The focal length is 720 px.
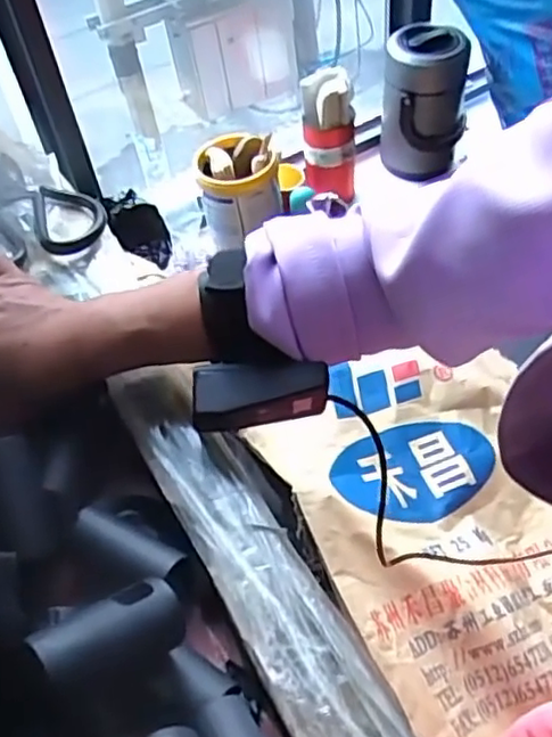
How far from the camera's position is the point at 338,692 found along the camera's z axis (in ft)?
1.015

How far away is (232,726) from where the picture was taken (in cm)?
29.3

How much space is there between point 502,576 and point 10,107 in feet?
3.143

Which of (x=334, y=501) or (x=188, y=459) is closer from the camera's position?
(x=188, y=459)

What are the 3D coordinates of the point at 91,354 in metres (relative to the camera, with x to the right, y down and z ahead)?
(-0.097, -0.007, 0.377)

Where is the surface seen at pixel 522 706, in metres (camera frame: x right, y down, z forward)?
(0.293, 0.401, 0.868)

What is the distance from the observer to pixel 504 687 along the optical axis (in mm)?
878

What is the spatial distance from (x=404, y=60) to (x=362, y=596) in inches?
32.74

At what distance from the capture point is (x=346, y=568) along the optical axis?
87.9 cm

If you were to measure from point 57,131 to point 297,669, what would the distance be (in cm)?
98.3

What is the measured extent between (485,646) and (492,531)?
0.596 feet

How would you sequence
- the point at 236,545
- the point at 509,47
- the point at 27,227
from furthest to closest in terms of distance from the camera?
the point at 509,47, the point at 27,227, the point at 236,545

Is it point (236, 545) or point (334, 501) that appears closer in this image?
point (236, 545)

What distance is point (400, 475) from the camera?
3.316 feet

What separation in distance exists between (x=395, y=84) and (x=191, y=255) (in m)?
0.448

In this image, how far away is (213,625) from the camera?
1.137 feet

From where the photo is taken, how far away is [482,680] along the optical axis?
34.45 inches

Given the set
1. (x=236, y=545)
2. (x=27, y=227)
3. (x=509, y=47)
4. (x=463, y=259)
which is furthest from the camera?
(x=509, y=47)

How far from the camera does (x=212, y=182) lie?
41.84 inches

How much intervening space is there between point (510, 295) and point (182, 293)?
6.73 inches

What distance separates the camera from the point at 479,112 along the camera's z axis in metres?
1.481

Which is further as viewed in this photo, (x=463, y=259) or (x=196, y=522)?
(x=196, y=522)

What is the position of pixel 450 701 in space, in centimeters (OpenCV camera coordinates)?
(20.2, 38.5, 84.9)
